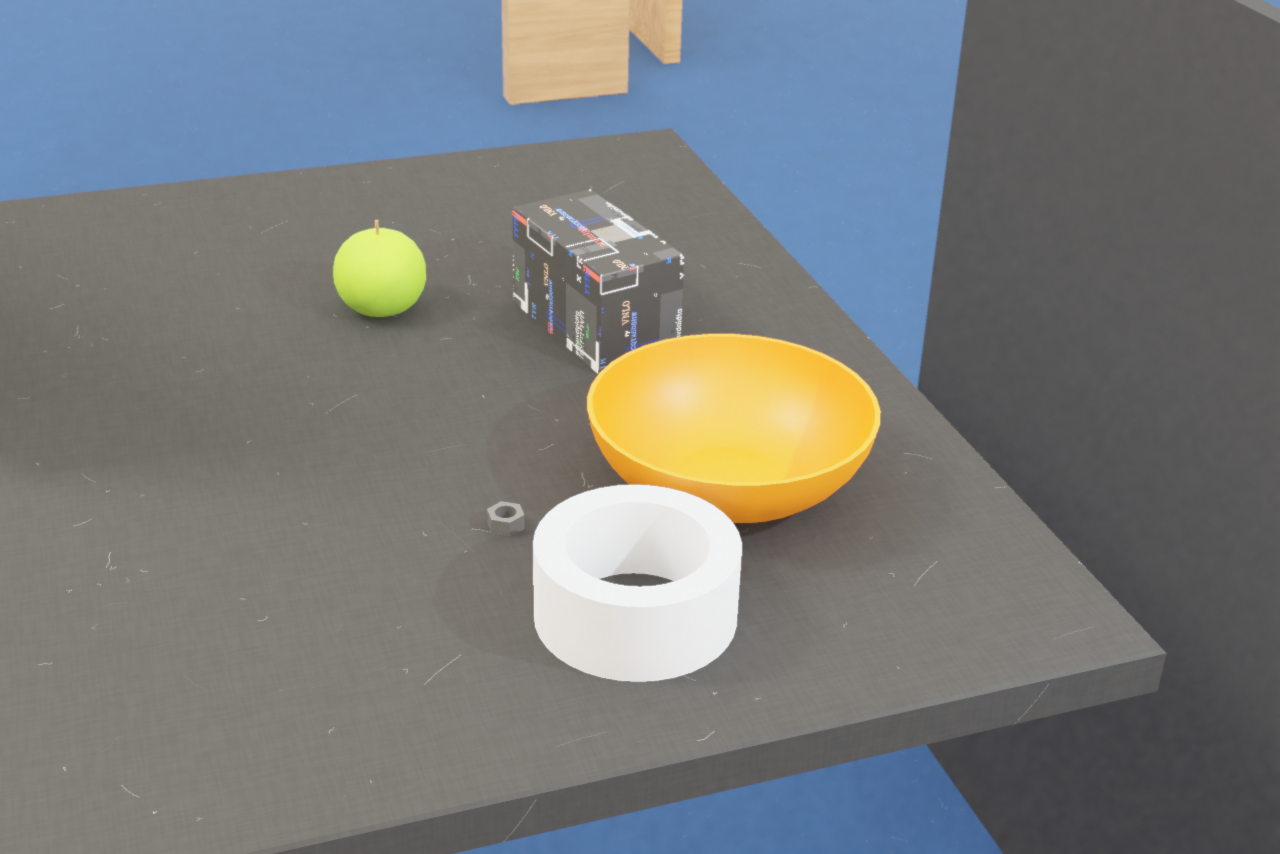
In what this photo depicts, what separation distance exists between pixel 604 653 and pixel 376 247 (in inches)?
16.33

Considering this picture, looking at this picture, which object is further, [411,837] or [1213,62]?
[1213,62]

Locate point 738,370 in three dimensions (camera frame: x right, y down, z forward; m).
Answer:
(0.062, -0.036, 1.076)

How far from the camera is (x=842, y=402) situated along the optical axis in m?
1.041

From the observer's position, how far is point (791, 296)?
48.82 inches

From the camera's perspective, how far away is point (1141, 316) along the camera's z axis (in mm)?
1373

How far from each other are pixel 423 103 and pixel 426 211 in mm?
2213

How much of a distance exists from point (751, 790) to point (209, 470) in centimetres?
95.0

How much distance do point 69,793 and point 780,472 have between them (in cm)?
44.8

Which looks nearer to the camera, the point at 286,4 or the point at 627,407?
the point at 627,407

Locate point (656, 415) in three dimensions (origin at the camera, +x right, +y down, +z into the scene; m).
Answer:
(0.010, -0.007, 1.059)

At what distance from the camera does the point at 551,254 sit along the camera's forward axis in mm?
1149

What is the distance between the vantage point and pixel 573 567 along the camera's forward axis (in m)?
0.873

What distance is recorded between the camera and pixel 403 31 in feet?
12.673

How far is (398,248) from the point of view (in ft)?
3.833

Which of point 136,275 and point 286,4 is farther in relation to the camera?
point 286,4

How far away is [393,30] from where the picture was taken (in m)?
3.867
